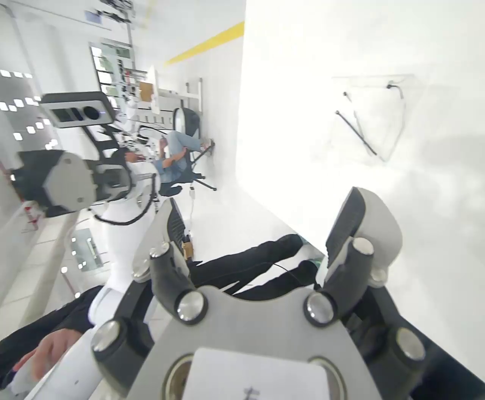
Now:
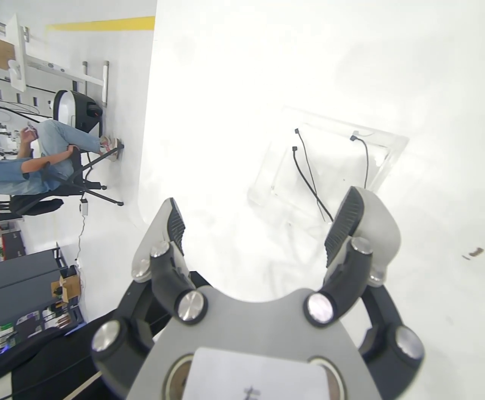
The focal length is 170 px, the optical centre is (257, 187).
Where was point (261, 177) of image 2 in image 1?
[319, 134]
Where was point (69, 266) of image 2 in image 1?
[185, 235]
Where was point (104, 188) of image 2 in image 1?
[204, 177]
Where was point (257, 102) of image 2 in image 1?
[315, 79]
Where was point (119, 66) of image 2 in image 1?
[209, 79]
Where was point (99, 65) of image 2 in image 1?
[195, 83]
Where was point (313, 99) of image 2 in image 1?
[357, 64]
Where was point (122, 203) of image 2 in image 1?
[215, 189]
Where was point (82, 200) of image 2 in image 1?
[190, 187]
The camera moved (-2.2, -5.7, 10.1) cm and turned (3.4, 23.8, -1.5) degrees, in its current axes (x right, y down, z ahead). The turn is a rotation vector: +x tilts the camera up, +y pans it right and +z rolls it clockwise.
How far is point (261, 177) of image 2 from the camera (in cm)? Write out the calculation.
Match in image 1: (319, 134)
Lens distortion: small
Corrected for the turn = (319, 134) rotated by (-3.4, -23.8, 1.5) degrees = (247, 148)
Shift in y = 148 - 177 = -29 px
Pixels from centre = 148 - 187 = -39 px
Depth = (focal length * move down - pixels from centre * move ahead) / shift = (170 * (-5.7) - (-39) * 10.1) / (-29) = (-969 - (-393.9)) / (-29) = -575.1 / (-29) = 19.8 cm
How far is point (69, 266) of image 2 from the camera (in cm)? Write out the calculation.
Match in image 1: (185, 235)
Lens distortion: small
Corrected for the turn = (185, 235) rotated by (-3.4, -23.8, 1.5) degrees = (71, 262)
Shift in y = 262 - 266 = -4 px, too small to triangulate
Depth ≈ 348.6 cm
